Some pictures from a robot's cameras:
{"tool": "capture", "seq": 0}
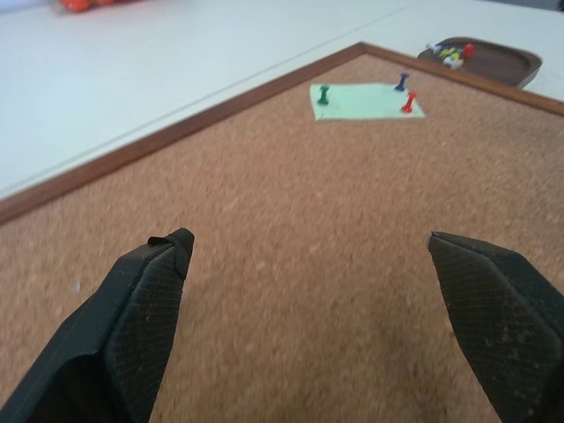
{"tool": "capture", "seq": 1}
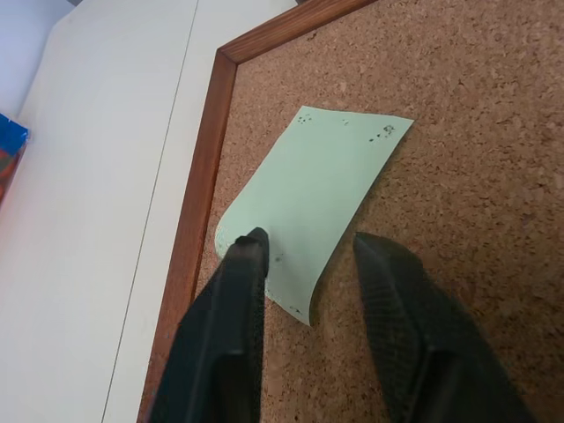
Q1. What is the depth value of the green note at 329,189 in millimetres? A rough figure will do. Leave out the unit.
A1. 116

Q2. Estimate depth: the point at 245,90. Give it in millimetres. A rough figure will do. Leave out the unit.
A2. 169

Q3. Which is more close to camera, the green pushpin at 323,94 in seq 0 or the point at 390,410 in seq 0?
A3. point at 390,410 in seq 0

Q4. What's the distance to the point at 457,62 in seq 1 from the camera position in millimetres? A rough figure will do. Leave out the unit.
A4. 106

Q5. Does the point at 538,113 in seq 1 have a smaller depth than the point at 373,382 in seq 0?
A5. yes

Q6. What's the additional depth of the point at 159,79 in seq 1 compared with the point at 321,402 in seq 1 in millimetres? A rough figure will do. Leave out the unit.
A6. 162

